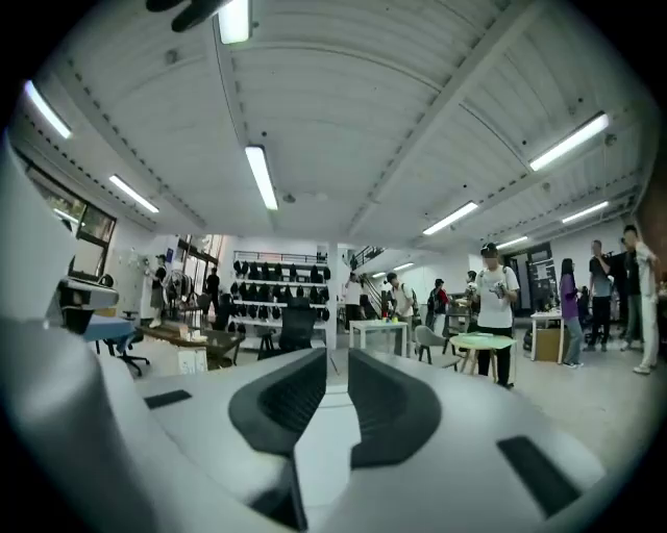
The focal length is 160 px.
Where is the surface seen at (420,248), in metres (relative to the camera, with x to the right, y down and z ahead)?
(2.454, -0.674, 4.272)

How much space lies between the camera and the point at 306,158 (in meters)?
1.794

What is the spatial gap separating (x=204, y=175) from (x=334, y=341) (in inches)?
156.35

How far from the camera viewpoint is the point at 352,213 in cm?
315.1

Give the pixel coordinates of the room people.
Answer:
(498,303)

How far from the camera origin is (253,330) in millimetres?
3014

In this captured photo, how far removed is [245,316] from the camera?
275.2cm

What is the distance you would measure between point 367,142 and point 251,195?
212.6cm

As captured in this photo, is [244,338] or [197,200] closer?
[244,338]

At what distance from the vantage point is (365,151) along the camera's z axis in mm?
1666

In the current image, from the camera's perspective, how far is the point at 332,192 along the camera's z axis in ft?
8.175

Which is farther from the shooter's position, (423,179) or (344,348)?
(344,348)

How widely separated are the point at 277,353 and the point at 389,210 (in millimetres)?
3118

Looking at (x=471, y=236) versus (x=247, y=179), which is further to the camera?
(x=471, y=236)

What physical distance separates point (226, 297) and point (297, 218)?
219.0 centimetres

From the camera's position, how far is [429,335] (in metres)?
1.709

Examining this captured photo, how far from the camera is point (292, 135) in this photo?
143.9 cm

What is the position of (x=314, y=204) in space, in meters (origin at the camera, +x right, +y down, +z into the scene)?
(-0.432, -1.275, 2.849)
